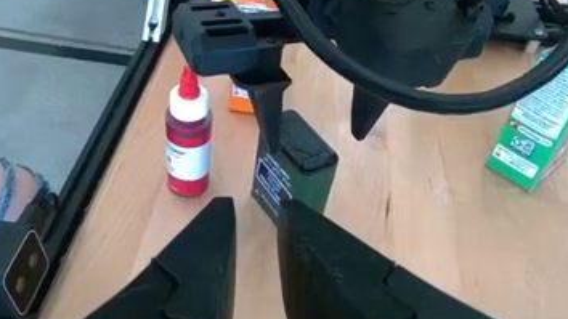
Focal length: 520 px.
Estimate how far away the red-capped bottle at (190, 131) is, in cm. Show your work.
Physical span ≈ 3.3 cm
Endpoints: (166, 131), (210, 131)
Apparent span = 210 − 166 = 44 px
Distance from the camera = focal length × physical span / apparent span = 520 × 3.3 / 44 = 39.0 cm
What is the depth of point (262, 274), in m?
0.38
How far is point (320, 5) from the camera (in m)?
0.27
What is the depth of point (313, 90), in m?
0.53
